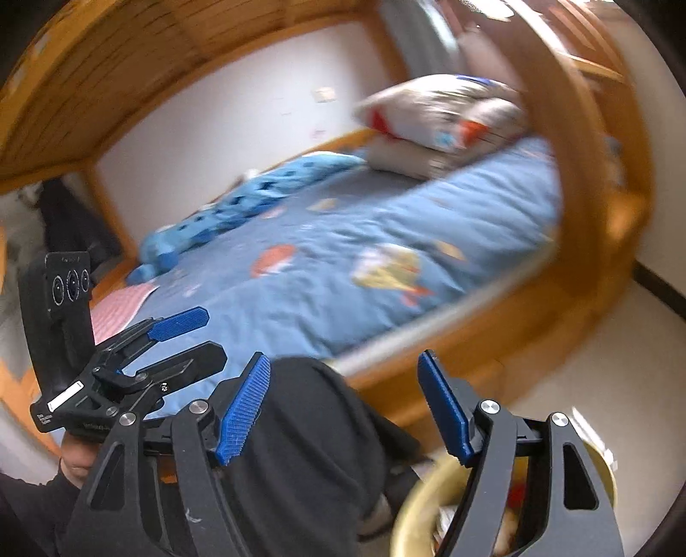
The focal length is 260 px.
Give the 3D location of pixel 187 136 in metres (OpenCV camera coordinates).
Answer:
(-0.913, -0.897, 1.167)

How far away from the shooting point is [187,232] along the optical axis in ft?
4.136

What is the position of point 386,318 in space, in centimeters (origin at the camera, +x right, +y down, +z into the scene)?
(5.8, 4.0, 34.3)

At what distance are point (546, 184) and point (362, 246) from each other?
1.273 ft

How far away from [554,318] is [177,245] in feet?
5.300

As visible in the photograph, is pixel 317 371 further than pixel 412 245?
No

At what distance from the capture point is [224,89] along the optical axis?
3.572 feet

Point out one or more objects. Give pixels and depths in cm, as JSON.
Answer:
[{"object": "blue bed", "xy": [343, 274], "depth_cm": 44.5}]

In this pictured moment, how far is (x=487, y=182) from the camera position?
18.62 inches

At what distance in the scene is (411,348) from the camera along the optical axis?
1.106 ft

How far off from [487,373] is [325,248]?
39.3 centimetres

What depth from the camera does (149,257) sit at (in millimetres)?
1190

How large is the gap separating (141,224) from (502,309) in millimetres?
1880

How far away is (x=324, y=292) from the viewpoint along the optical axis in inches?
16.79

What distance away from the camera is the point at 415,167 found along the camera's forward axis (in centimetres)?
68.7

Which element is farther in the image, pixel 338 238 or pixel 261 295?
pixel 338 238

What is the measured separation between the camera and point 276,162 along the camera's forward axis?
138.3 centimetres

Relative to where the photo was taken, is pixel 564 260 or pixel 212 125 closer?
pixel 564 260
